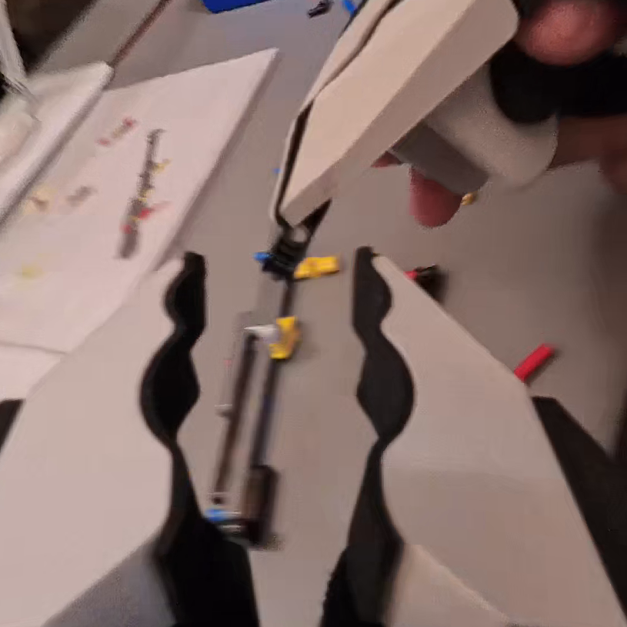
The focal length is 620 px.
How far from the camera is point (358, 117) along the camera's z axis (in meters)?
0.14

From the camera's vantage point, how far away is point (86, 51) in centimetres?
65.2

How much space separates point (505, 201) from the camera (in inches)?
10.86

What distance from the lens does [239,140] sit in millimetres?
404

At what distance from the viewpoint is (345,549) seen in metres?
0.21

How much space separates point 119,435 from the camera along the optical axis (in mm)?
86
